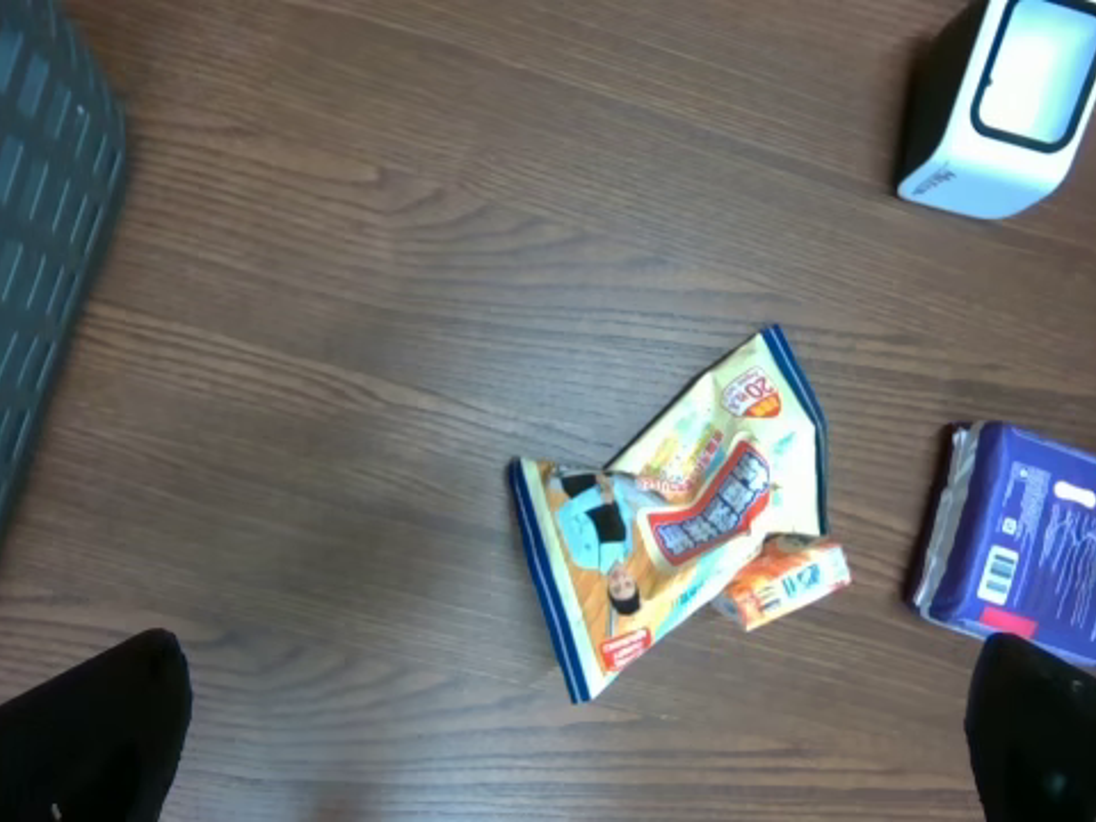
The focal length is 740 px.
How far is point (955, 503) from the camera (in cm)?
47.5
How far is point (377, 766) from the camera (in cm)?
43.5
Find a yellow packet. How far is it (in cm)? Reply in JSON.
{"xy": [642, 528], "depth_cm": 42.0}
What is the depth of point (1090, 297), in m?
0.53
